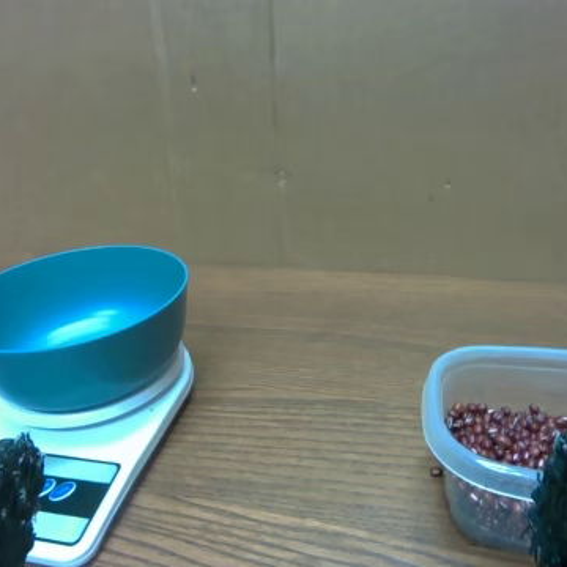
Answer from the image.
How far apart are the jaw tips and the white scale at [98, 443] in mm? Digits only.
288
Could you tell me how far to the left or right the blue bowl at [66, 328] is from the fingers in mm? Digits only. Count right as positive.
-198
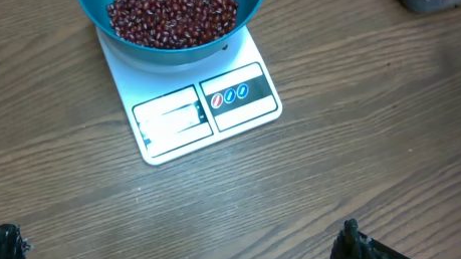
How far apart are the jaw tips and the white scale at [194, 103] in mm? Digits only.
242
